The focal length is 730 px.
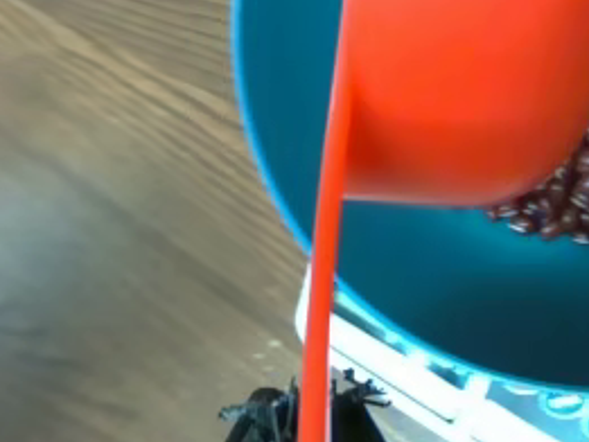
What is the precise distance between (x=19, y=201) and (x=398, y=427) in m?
0.255

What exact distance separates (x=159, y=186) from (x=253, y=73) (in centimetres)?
17.4

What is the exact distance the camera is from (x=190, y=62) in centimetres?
34.1

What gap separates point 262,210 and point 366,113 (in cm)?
22.9

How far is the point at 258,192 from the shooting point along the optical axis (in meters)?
0.323

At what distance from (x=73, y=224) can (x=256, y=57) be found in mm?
233

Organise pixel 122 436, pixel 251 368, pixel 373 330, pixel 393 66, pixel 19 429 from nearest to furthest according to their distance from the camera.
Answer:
pixel 393 66 → pixel 373 330 → pixel 251 368 → pixel 122 436 → pixel 19 429

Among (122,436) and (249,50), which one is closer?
(249,50)

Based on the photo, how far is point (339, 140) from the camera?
3.54 inches

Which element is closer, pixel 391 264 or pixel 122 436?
pixel 391 264

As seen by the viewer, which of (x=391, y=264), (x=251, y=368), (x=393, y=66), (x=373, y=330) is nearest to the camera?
(x=393, y=66)

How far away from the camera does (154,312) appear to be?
36.6cm

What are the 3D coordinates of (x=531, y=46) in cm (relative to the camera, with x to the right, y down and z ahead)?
(3.0, -2.2, 9.1)

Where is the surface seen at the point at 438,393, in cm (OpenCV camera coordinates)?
(5.1, 6.0, 26.2)

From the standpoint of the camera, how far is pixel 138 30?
0.360 meters

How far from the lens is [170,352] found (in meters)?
0.361

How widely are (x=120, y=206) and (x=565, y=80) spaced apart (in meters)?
0.306

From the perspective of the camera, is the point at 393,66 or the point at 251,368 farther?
the point at 251,368

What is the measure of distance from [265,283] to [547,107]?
23.6cm

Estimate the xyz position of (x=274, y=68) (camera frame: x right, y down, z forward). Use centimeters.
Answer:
(-0.5, -4.2, 19.9)

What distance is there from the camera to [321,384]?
73 mm

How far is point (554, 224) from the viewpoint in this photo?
20.3 cm

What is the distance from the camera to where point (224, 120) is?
1.087 ft
